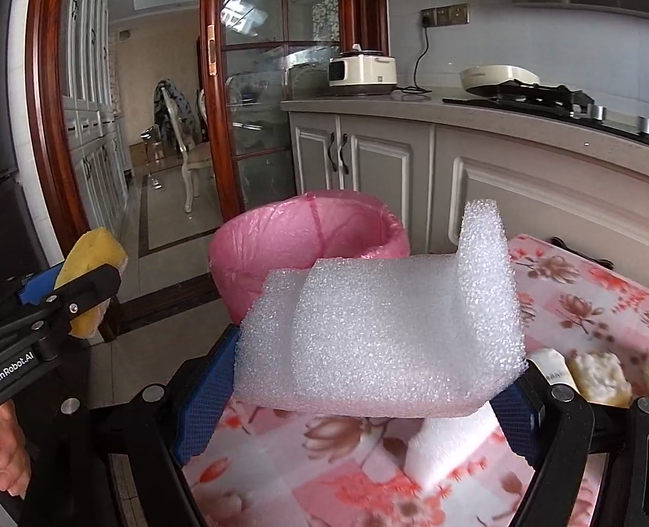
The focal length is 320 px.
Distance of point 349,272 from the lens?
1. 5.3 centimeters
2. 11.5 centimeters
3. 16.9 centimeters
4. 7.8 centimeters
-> 2. 11.5 centimeters
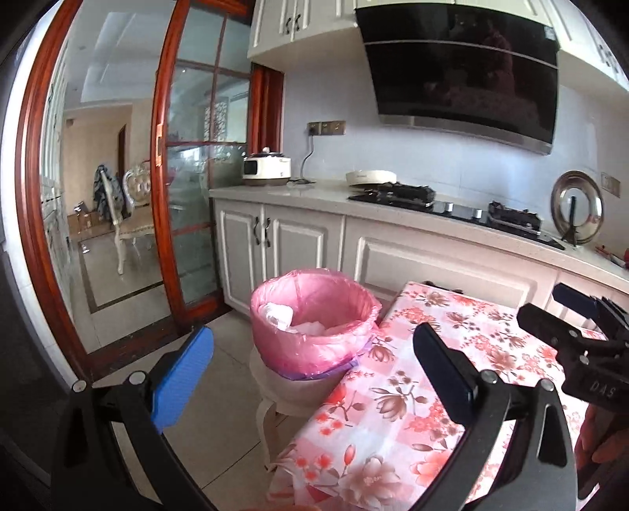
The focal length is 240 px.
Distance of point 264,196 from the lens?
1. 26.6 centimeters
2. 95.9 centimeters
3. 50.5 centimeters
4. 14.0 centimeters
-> 2. 95.9 centimeters
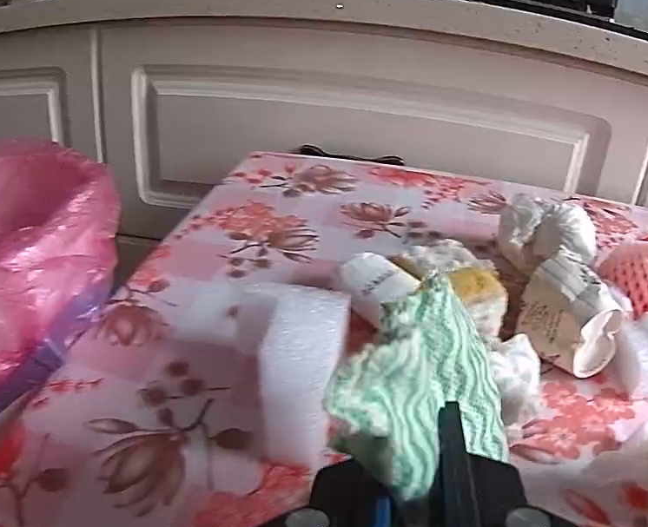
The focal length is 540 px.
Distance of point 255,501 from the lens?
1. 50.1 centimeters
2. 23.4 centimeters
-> 2. 23.4 centimeters
